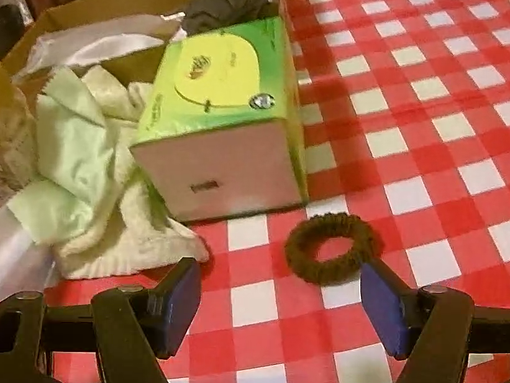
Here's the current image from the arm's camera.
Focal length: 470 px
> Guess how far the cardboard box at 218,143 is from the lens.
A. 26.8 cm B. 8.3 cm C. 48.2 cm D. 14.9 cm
A.
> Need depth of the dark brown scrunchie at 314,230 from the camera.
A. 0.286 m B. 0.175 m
A.
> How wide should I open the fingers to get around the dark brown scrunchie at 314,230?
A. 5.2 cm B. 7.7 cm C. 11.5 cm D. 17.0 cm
A.
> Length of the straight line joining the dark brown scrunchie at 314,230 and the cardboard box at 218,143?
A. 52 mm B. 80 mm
B.
